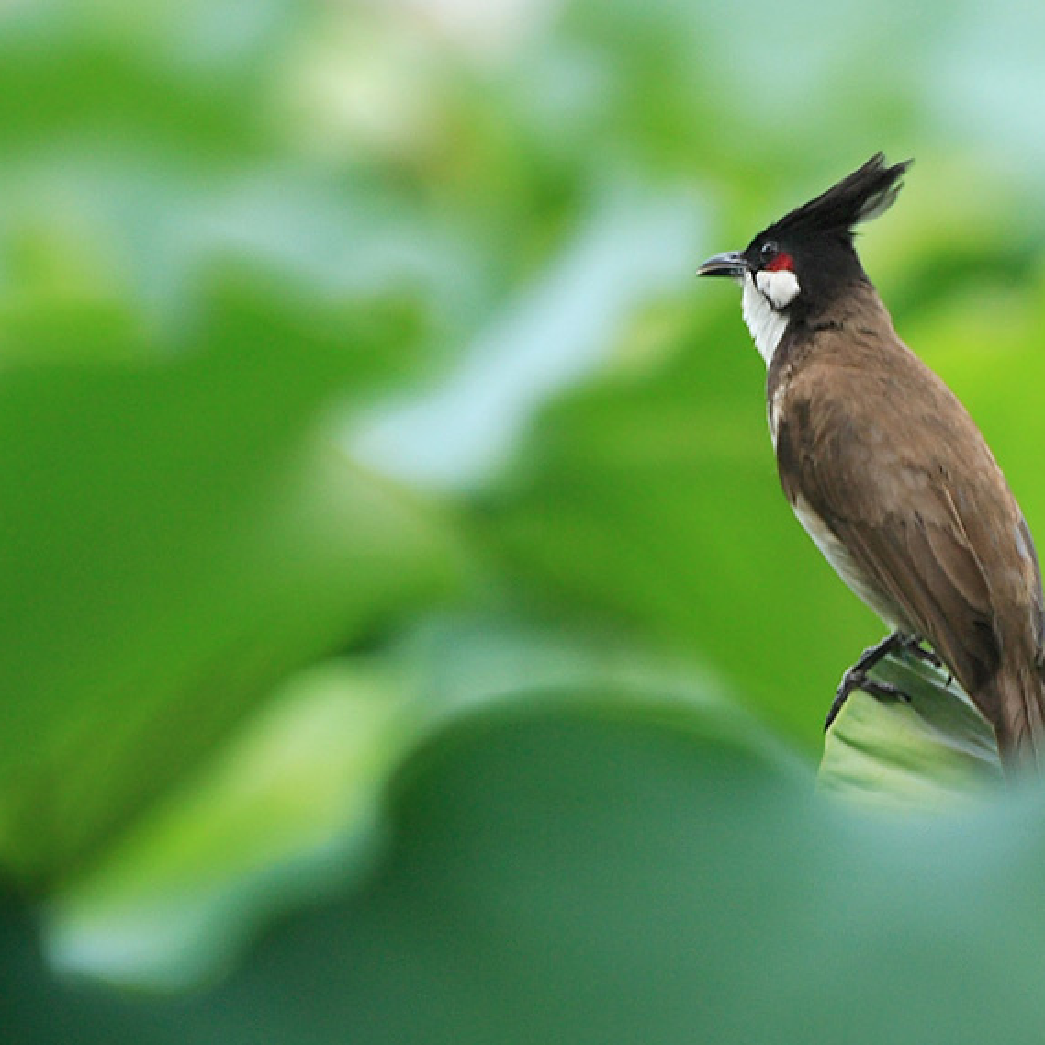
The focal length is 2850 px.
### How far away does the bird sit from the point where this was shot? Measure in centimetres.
65.1

